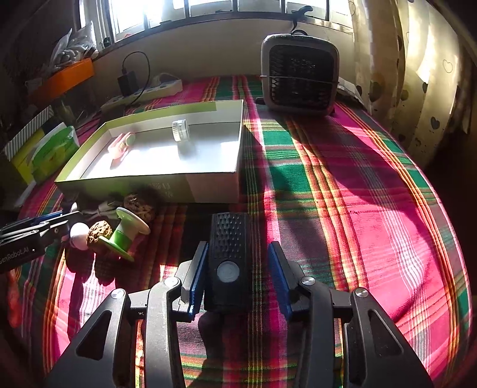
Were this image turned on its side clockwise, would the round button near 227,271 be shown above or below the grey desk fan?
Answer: above
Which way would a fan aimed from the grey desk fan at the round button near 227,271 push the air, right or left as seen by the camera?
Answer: left
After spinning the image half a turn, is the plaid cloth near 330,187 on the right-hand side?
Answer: no
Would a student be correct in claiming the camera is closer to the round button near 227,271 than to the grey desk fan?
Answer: yes
